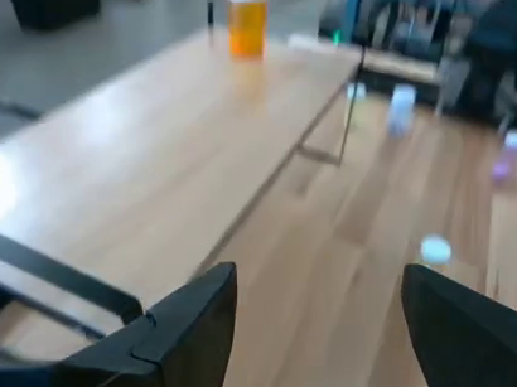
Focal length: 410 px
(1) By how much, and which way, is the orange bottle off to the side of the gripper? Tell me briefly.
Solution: About 2.3 inches left.
